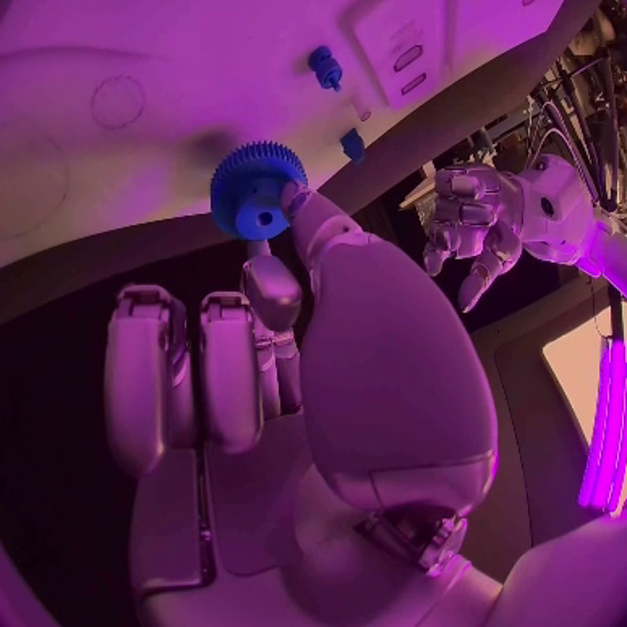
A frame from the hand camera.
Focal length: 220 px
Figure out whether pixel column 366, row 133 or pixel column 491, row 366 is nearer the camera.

pixel column 366, row 133

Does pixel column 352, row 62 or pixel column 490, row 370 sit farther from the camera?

pixel column 490, row 370

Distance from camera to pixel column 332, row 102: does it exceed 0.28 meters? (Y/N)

N

